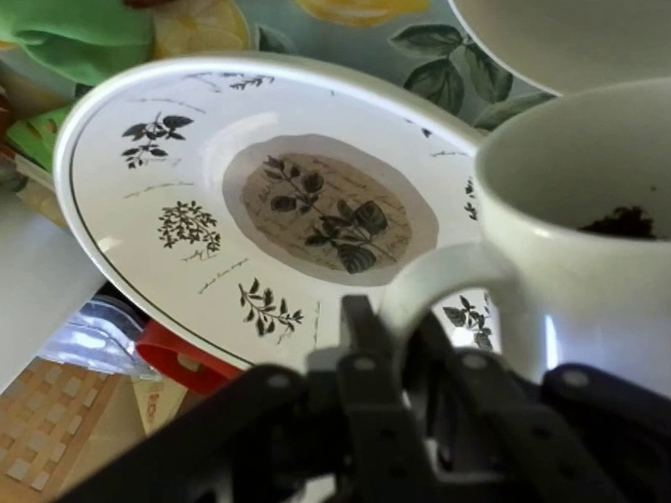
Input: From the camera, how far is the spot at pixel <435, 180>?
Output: The depth is 346 millimeters.
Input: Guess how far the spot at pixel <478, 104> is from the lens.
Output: That's 311 millimeters.
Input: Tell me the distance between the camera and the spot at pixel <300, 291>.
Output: Depth: 453 millimeters.
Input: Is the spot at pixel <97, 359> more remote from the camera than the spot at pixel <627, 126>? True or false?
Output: True.
